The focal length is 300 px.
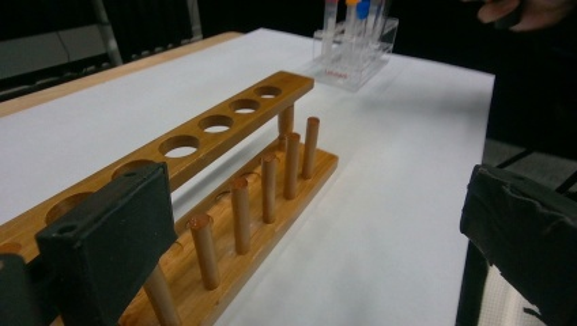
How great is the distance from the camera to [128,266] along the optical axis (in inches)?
2.62

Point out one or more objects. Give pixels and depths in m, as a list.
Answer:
- rack [222,140]: 0.176 m

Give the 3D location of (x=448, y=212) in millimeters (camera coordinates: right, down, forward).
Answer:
(136, 42, 251)

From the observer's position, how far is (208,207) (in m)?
0.23

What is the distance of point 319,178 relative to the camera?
260 millimetres

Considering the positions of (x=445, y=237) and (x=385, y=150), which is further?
(x=385, y=150)

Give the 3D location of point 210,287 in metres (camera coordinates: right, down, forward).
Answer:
(-0.046, 0.073, 0.173)

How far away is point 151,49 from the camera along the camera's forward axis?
232.8 centimetres

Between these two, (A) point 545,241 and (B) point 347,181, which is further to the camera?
(B) point 347,181

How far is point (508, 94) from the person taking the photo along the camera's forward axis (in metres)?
1.10

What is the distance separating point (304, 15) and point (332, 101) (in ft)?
2.84

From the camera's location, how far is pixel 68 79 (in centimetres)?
188.5

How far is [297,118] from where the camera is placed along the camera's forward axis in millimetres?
372

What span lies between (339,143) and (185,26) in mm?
2639

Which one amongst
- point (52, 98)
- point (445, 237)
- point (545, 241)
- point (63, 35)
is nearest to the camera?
point (545, 241)

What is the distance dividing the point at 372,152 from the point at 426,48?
0.81 metres

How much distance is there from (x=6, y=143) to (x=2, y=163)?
41mm

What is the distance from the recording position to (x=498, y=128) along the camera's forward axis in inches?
47.78
